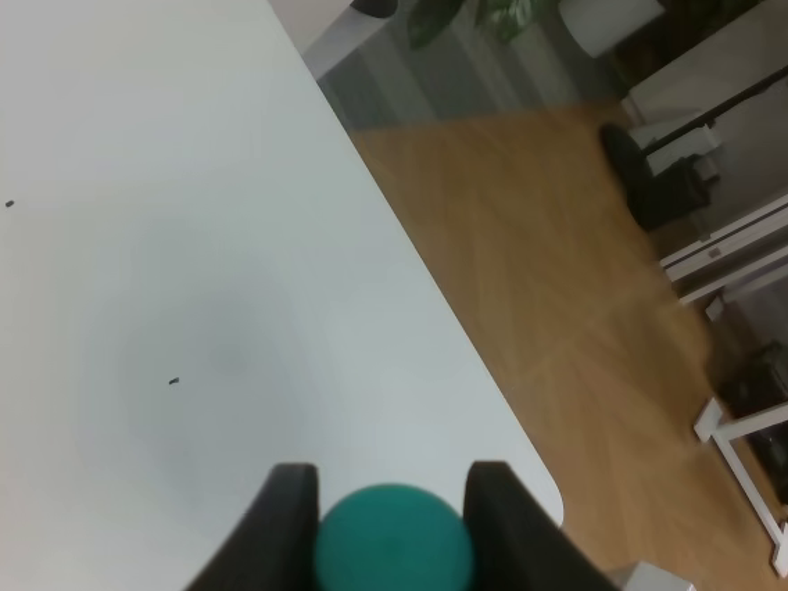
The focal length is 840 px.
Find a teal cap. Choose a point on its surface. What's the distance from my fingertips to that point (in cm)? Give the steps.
Where the fingertips would meet: at (392, 524), depth ≈ 12.4 cm
Teal cap: at (391, 565), depth ≈ 10.3 cm
Forward = object depth - fingertip depth = 10.3 - 12.4 = -2.1 cm
Right of the fingertips ≈ -0.1 cm
Down from the fingertips ≈ 0.0 cm
Straight-line distance = sqrt(forward^2 + right^2 + down^2) = sqrt((-2.1)^2 + (-0.1)^2 + 0.0^2) = 2.1 cm
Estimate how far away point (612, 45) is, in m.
4.498
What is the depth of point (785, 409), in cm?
341.0
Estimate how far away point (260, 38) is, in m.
0.736
